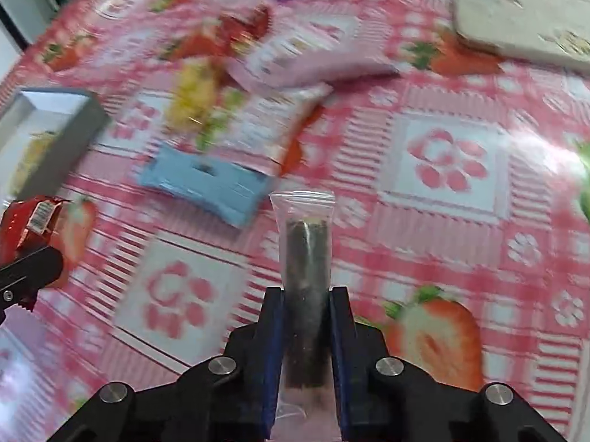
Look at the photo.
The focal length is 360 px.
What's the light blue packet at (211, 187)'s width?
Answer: 3.2 centimetres
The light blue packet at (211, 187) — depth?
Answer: 19.8 centimetres
